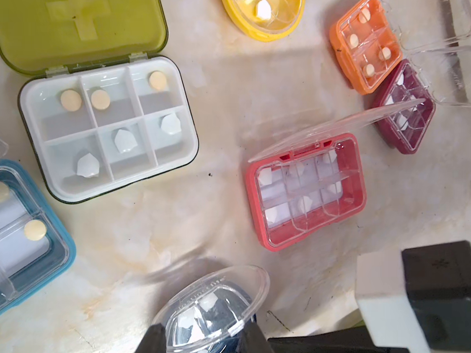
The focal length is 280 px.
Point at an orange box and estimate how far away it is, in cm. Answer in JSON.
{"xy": [374, 33], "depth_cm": 25.9}
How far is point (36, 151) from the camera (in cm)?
15.5
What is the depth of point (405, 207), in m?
0.300
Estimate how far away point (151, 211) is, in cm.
19.2
